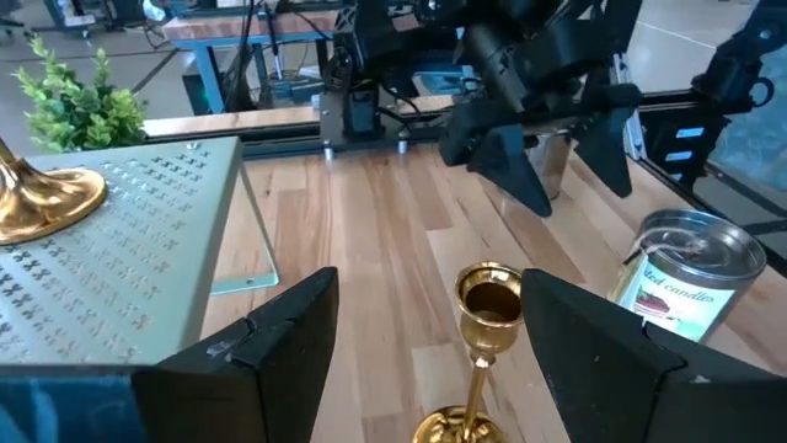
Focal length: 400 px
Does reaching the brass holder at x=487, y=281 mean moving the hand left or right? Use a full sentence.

Measured against the claw, the brass holder at x=487, y=281 lies right.

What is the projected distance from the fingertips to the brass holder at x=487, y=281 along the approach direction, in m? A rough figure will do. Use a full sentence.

Only counting the approach direction, the brass holder at x=487, y=281 is forward of the fingertip plane by 0.05 metres.

